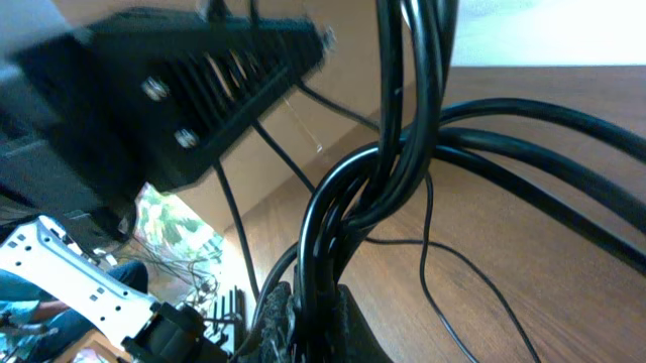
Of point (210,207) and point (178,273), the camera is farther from point (178,273).
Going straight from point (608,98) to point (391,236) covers 37 cm.
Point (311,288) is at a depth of 9 cm.
